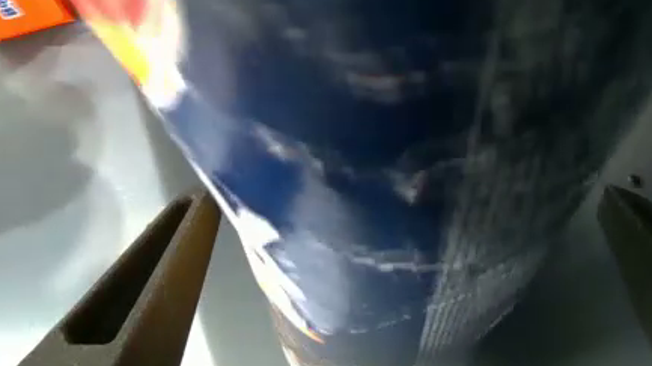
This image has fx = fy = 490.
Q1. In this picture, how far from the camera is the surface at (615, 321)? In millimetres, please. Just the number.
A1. 178

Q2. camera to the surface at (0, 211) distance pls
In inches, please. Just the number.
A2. 9.3

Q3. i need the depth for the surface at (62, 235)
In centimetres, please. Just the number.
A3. 22.7

